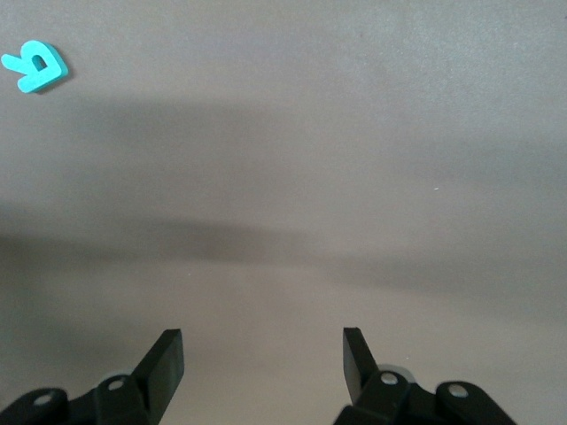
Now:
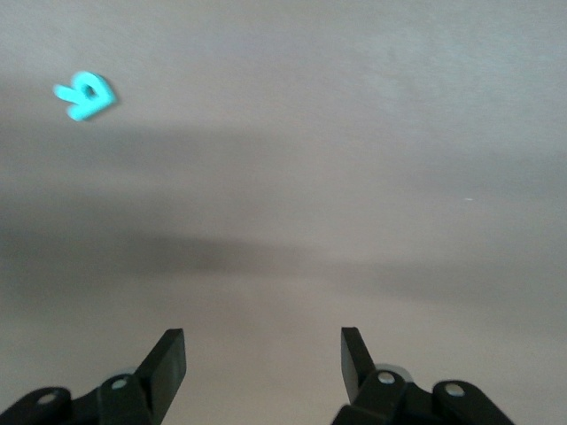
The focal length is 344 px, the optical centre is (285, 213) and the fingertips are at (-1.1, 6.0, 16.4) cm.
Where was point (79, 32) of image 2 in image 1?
out of view
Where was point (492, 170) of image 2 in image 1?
[461, 159]
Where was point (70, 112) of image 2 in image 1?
[18, 84]
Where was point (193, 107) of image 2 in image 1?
[155, 83]
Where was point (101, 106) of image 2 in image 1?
[53, 78]
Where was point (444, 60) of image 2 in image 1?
[416, 43]
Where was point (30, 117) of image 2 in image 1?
out of view
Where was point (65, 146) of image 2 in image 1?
[15, 120]
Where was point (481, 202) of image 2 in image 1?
[450, 191]
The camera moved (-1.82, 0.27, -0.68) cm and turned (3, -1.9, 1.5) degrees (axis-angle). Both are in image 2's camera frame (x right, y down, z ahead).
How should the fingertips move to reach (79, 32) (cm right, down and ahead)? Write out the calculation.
In image 1: out of view, so can't triangulate
Estimated depth ≈ 23.5 cm
Right of the camera ≈ -14.3 cm
Down from the camera ≈ -12.6 cm
From the fingertips = (right, down, depth) - fingertips = (-14.3, -12.6, 23.5) - (-1.1, 6.0, 16.4) = (-13.2, -18.6, 7.1) cm
Between the fingers? no
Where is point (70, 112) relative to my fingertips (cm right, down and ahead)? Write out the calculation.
In image 1: (18, 84)
Lens distortion: small
Without the rotation = (18, 84) rotated by (-3, 1.9, -1.5) degrees = (37, 114)
Shift in x = 37 - 70 = -33 px
Pixels from centre = 37 - 285 = -248 px
Depth = (focal length * move right - pixels from centre * move ahead) / shift = (344 * (-1.82) - (-248) * (-0.68)) / (-33) = (-626.08 - 168.64) / (-33) = -794.72 / (-33) = 24.1 cm
Right of the camera ≈ -15.3 cm
Down from the camera ≈ -7.2 cm
From the fingertips = (right, down, depth) - fingertips = (-15.3, -7.2, 24.1) - (-1.1, 6.0, 16.4) = (-14.2, -13.2, 7.7) cm
Between the fingers? no
